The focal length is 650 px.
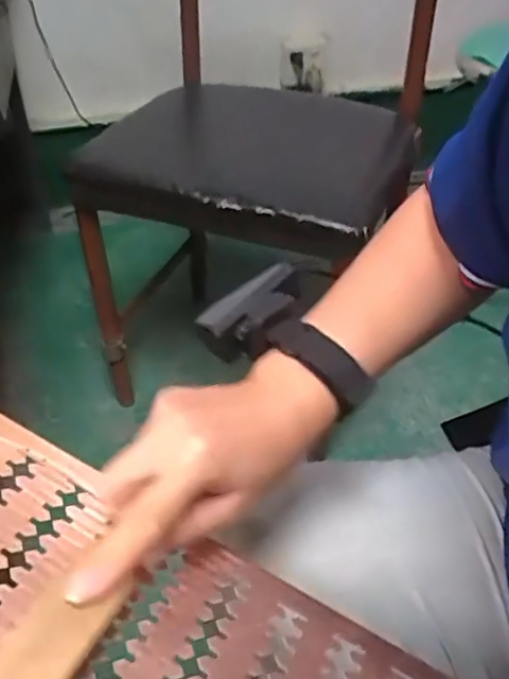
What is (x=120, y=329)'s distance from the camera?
37.68 inches

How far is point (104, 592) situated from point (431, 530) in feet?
0.82

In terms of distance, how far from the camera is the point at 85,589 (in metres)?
0.28

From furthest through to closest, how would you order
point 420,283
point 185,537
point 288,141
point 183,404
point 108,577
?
point 288,141
point 420,283
point 183,404
point 185,537
point 108,577

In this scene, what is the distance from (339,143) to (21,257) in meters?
0.65

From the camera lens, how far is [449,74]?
144.7 cm

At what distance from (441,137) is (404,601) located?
0.93 meters

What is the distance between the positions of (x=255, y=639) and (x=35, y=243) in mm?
1102

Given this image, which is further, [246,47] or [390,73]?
[390,73]

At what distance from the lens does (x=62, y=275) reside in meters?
1.27

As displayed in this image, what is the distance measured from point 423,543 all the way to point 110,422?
681mm

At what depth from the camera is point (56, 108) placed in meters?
1.27

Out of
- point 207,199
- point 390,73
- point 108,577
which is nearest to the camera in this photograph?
point 108,577

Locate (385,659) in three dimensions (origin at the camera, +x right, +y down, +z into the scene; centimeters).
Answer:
(6.7, 16.3, 33.8)

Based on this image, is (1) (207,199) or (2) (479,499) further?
(1) (207,199)

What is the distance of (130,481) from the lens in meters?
0.33

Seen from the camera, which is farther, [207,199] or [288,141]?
[288,141]

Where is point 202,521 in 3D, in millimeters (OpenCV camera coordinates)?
(-26, 89, 323)

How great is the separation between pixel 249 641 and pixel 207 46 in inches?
43.15

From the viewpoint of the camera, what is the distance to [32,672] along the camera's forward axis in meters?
0.26

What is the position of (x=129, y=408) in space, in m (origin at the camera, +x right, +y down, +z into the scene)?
(-0.200, 0.111, 1.046)

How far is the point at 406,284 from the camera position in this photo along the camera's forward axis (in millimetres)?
406

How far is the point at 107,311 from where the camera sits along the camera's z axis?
3.021 feet
